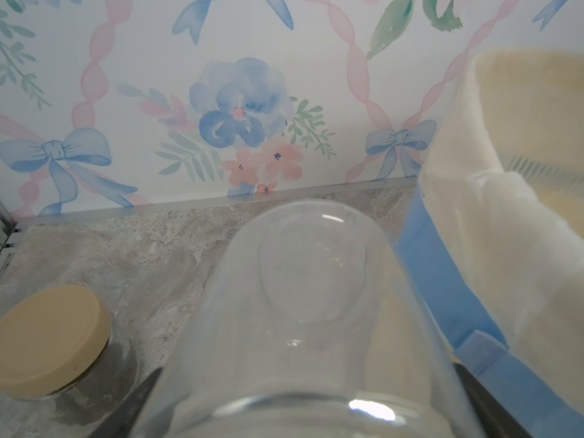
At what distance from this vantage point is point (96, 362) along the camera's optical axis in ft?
0.861

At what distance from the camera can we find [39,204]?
515 millimetres

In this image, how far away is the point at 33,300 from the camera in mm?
274

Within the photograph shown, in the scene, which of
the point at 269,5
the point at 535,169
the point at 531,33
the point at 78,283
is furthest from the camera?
the point at 531,33

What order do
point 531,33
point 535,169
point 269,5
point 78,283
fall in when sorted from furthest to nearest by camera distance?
point 531,33 → point 78,283 → point 269,5 → point 535,169

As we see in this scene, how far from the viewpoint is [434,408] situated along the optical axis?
7.6 centimetres

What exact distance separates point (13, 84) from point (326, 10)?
0.415m

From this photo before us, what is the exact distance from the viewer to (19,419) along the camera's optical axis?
1.030 feet

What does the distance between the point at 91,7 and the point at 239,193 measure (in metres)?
0.314

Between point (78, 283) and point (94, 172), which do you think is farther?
point (94, 172)

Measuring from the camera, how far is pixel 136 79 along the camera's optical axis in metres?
0.417

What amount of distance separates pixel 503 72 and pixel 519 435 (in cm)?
22.7

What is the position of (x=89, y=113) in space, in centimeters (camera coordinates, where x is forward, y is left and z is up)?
(43.5, 28.4, 14.1)

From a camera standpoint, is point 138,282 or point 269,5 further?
point 138,282

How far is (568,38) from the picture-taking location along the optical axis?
48.8 centimetres

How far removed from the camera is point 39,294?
0.277 meters

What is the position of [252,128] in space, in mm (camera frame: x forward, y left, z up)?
(494, 65, 140)

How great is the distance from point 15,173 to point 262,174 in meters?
0.371

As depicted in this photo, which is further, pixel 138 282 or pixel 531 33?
pixel 531 33

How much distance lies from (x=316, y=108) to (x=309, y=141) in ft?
0.188

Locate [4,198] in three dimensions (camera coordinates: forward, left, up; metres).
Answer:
(0.498, 0.452, 0.031)

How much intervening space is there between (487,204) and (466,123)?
0.051 metres

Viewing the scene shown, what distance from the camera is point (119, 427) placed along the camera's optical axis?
0.231 feet
